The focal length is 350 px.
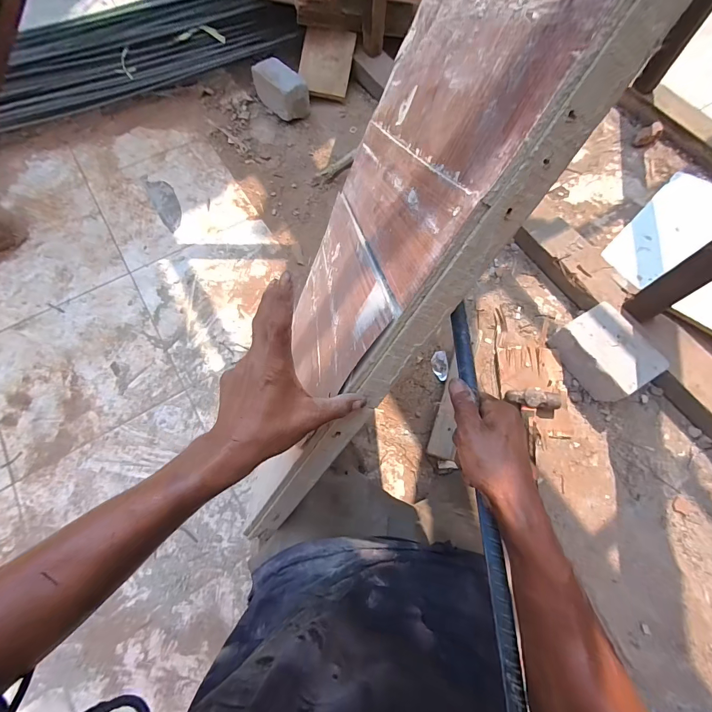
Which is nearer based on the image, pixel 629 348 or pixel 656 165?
pixel 629 348

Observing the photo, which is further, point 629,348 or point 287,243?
point 287,243

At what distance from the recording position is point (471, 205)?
0.886 ft

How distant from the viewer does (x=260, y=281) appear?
973mm

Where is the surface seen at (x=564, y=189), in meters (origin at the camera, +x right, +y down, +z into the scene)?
(0.634, -0.507, 1.080)

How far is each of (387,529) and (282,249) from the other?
779 mm

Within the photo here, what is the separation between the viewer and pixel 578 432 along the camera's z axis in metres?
0.797

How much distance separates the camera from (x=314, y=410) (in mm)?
340

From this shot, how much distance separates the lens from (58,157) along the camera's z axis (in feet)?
3.787

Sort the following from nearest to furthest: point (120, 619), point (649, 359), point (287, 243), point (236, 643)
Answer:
1. point (236, 643)
2. point (120, 619)
3. point (649, 359)
4. point (287, 243)

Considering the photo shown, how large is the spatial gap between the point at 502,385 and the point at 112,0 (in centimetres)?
212.6

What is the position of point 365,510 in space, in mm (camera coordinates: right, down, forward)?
(16, 253, 583)

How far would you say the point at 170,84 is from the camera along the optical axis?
1245 millimetres

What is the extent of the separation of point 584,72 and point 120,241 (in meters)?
1.146

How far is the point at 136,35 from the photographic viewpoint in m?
1.337

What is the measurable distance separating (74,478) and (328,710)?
0.754 m

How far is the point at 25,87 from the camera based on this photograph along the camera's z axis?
1.153m

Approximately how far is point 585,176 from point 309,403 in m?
1.218

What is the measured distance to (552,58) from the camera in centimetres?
23.6

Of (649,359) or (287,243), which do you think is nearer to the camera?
(649,359)

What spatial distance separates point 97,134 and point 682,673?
2.036 metres

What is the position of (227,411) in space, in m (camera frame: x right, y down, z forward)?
(-0.120, 0.051, 0.329)

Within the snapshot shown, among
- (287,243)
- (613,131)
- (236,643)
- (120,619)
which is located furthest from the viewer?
(613,131)
